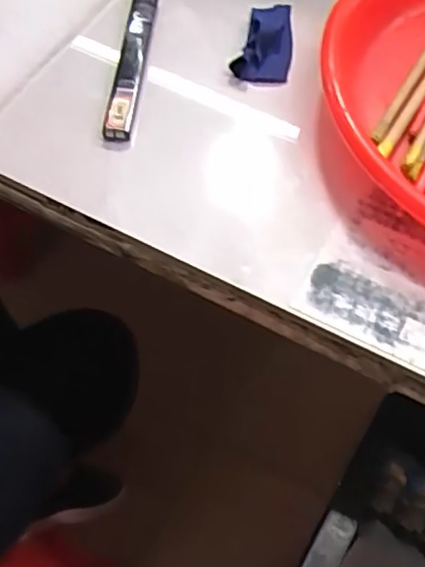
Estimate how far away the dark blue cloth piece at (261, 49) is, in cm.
37.2
